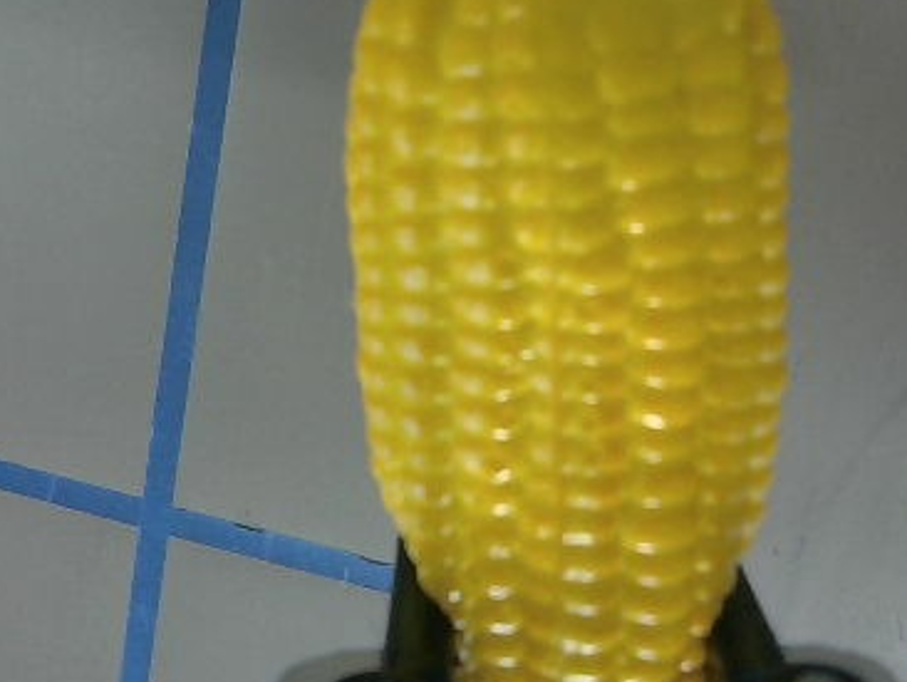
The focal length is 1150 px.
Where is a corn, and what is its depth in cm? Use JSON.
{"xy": [571, 97], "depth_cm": 11.5}
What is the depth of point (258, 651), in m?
0.354
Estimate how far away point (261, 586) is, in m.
0.350
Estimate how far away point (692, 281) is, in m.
0.118
